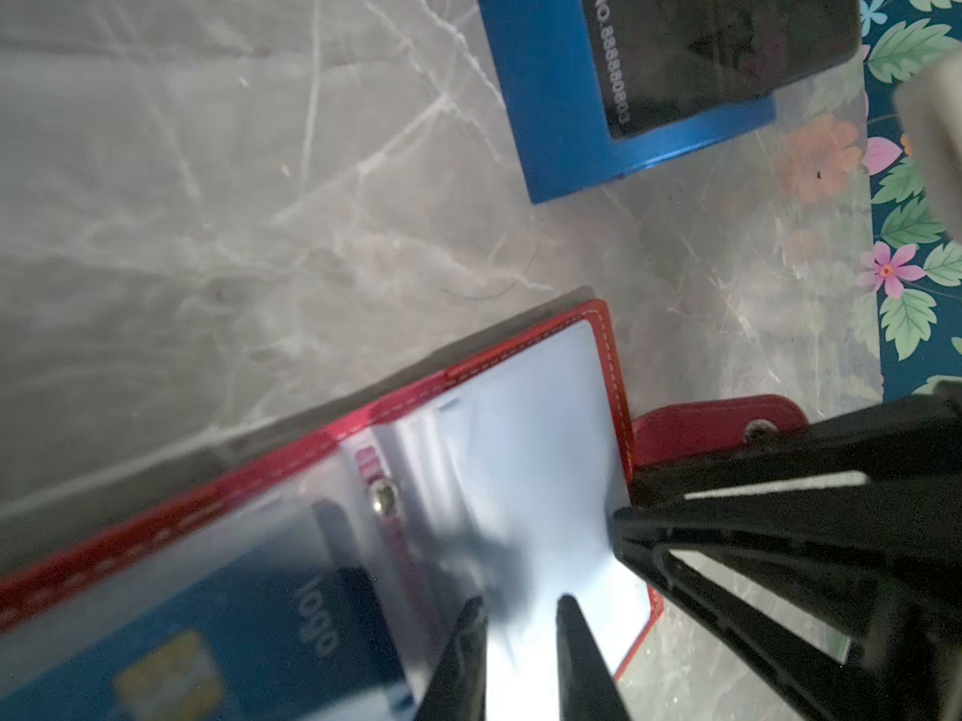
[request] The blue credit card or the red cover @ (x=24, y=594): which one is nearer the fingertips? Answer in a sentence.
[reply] The hand is nearer to either the blue credit card or the red cover @ (x=24, y=594), and that one is the blue credit card.
